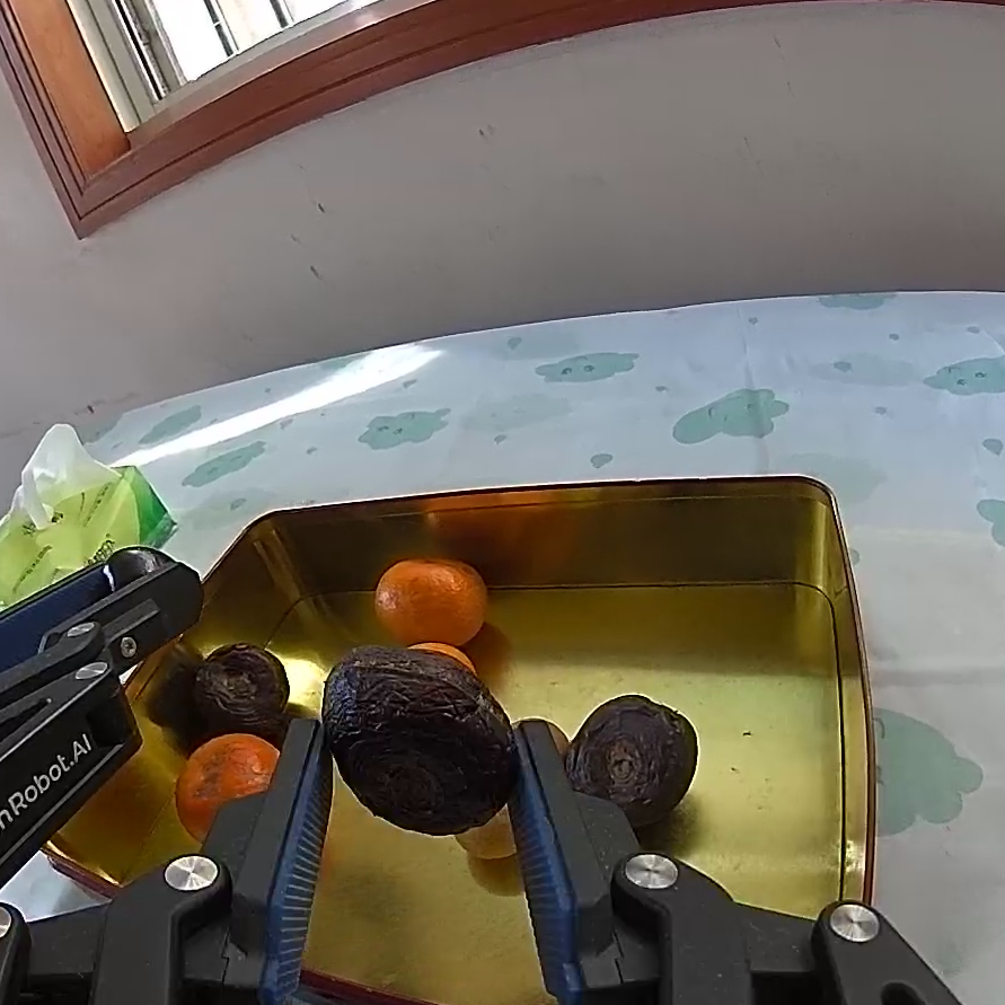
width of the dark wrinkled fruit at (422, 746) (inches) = 1.2
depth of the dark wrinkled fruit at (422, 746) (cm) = 10.8
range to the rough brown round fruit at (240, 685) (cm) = 25.8
